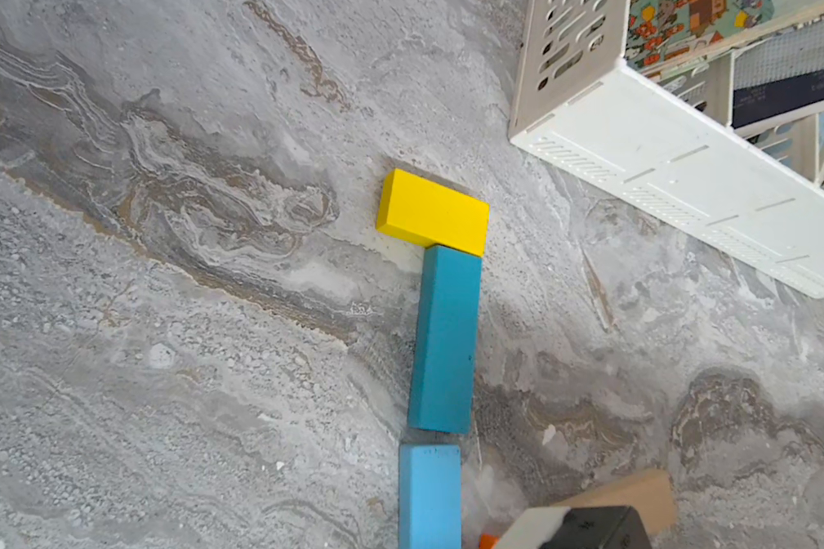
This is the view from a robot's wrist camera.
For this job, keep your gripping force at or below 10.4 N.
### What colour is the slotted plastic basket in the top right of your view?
The plastic basket is white.

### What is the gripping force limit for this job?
10.4 N

### What's the depth to the yellow block seen at [432, 211]?
~29.2 cm

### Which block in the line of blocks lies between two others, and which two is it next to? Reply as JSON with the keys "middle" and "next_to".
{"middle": "teal block", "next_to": ["yellow block", "light blue block"]}

### Wider than 5 cm? I mean the yellow block seen at [432, 211]. True or false?
false

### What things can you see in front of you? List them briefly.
Yellow block, teal block, light blue block, tan piece, basket with items inside

### What depth does the camera see the teal block seen at [447, 342] at?
~28.4 cm

